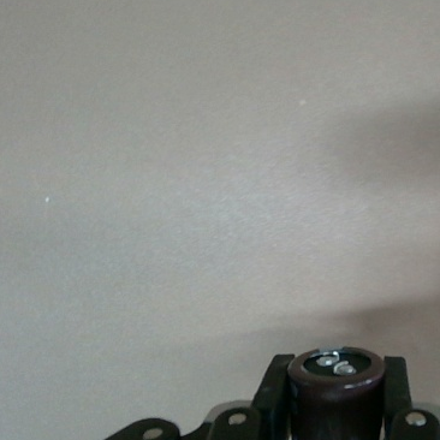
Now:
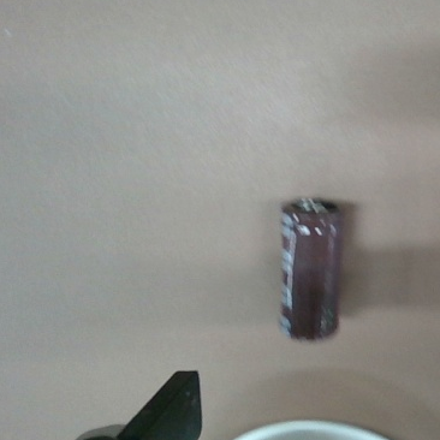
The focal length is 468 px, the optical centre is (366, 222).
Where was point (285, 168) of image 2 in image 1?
[356, 304]
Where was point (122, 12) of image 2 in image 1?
[161, 159]
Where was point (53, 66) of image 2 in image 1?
[92, 225]
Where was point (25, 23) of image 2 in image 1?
[63, 185]
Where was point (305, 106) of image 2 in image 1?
[371, 231]
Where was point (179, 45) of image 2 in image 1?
[225, 184]
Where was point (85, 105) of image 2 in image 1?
[127, 261]
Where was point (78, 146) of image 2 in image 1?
[121, 307]
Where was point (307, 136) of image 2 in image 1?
[377, 264]
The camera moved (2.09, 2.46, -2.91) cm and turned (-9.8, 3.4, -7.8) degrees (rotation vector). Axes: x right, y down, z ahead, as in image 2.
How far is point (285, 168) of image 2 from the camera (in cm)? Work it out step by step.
In image 1: (356, 304)
Lens distortion: small
Corrected for the turn = (356, 304) rotated by (9.8, -3.4, 7.8) degrees = (323, 220)
Parallax in y = 220 - 168 = 52 px
Pixels from centre = 220 - 222 = -2 px
Depth = (focal length * move down - pixels from centre * move ahead) / parallax = (468 * 2.46 - (-2) * (-2.91)) / 52 = (1151.28 - 5.82) / 52 = 1145.46 / 52 = 22.0 cm
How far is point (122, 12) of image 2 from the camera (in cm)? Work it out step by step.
In image 1: (161, 159)
Lens distortion: small
Corrected for the turn = (161, 159) rotated by (9.8, -3.4, 7.8) degrees = (134, 40)
Parallax in y = 40 - 12 = 28 px
Pixels from centre = 40 - 222 = -182 px
Depth = (focal length * move down - pixels from centre * move ahead) / parallax = (468 * 2.46 - (-182) * (-2.91)) / 28 = (1151.28 - 529.62) / 28 = 621.66 / 28 = 22.2 cm
